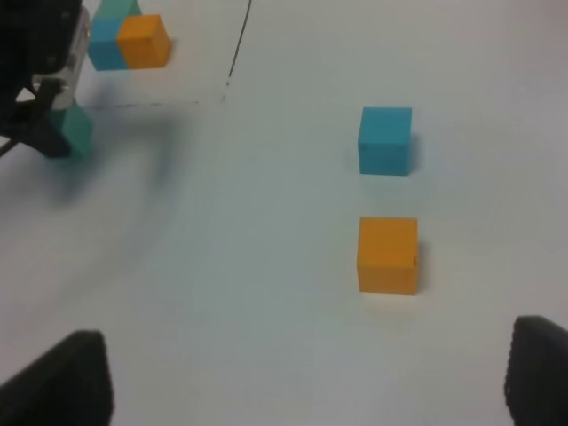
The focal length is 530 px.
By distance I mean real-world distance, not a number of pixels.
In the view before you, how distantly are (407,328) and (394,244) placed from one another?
0.183ft

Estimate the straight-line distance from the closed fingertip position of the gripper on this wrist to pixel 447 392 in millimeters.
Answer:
238

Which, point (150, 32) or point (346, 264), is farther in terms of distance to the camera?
point (150, 32)

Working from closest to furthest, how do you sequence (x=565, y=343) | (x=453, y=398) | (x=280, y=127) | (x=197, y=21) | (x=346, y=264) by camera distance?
(x=565, y=343)
(x=453, y=398)
(x=346, y=264)
(x=280, y=127)
(x=197, y=21)

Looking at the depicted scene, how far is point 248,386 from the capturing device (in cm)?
34.6

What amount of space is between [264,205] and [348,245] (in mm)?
78

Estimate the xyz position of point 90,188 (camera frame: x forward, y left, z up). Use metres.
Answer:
(0.473, 0.168, 0.025)

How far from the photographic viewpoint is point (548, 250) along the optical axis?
37.1 centimetres

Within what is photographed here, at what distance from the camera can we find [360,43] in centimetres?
53.2

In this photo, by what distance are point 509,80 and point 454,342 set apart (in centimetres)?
25.4

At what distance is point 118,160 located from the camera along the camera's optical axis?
0.49 metres

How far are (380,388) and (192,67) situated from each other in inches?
14.52

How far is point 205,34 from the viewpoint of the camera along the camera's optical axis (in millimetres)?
579

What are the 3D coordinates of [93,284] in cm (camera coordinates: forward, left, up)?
(41.4, 14.5, -5.2)

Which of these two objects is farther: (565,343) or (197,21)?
(197,21)

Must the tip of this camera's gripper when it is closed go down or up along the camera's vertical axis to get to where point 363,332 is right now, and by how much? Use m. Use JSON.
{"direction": "down", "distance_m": 0.046}

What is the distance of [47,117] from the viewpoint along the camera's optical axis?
0.38 metres

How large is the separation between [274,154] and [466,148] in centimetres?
15.8

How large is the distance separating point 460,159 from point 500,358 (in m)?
0.17

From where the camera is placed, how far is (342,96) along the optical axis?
49.3 centimetres

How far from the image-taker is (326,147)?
1.508 ft

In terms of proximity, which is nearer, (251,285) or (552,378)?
(552,378)

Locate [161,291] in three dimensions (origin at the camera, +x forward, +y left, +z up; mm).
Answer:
(400, 90, -56)

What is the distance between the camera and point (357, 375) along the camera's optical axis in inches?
13.36

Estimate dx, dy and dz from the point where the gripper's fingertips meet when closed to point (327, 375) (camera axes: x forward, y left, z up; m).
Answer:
(0.223, -0.024, -0.071)

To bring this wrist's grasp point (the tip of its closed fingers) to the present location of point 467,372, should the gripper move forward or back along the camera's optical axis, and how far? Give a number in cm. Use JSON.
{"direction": "forward", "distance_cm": 21.0}

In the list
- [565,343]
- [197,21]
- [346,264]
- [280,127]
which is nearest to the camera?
[565,343]
